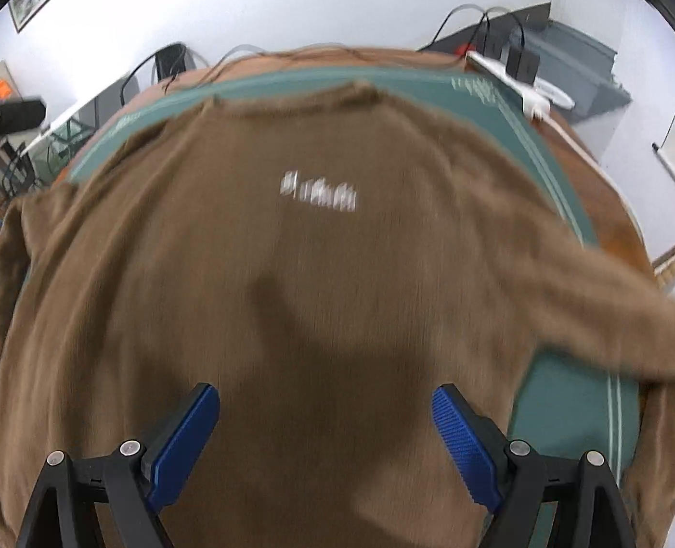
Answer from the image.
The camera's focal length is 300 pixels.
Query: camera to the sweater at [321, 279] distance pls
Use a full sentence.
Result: Looking through the camera, the sweater at [321, 279] is about 177 mm away.
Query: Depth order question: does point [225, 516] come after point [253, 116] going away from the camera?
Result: no
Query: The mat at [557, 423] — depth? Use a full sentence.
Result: The mat at [557, 423] lies at roughly 127 mm from the camera.
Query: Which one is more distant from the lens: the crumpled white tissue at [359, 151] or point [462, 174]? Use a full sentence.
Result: This photo doesn't show any crumpled white tissue.
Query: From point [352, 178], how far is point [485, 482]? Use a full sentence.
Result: Measured in 3D, the distance from point [352, 178] to point [485, 482] is 214 mm.
